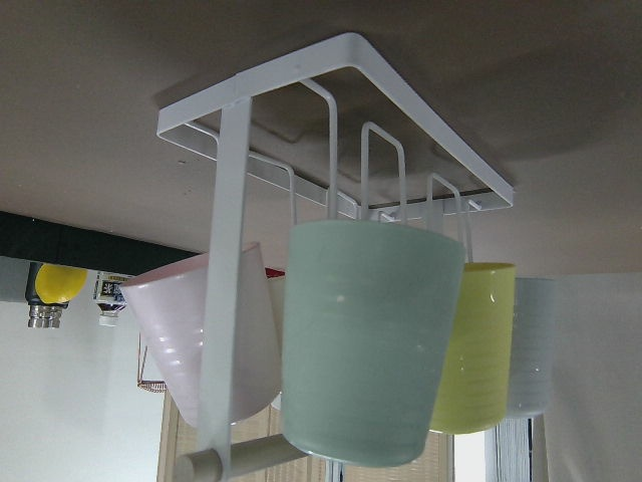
Point 537,305 is farther from the camera than point 304,99 by 42 mm.
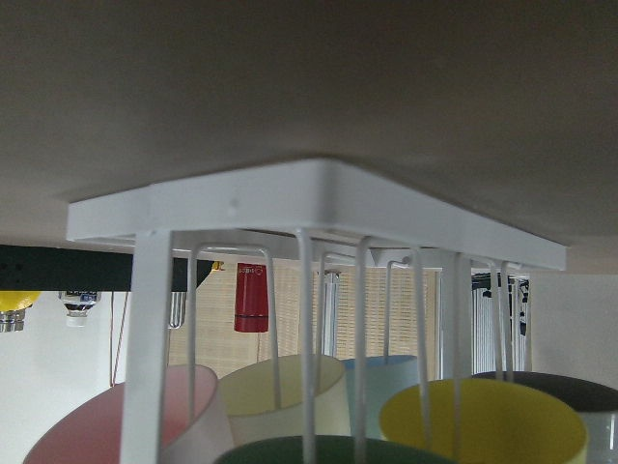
Point 414,416 is farther from the camera than point 481,134 by 122 mm.
